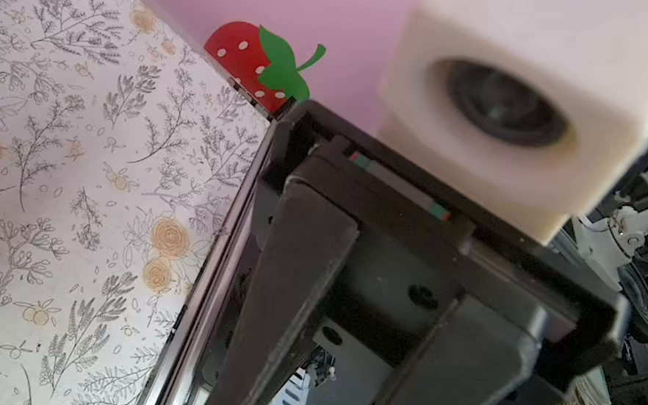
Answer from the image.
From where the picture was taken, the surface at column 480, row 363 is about 0.11 meters away.
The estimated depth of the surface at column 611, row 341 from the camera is 0.13 meters.
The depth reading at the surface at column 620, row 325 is 0.13 meters.
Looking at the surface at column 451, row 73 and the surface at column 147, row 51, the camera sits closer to the surface at column 451, row 73.
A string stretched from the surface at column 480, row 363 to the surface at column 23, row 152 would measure 0.39 meters.
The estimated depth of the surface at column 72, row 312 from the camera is 0.36 meters.
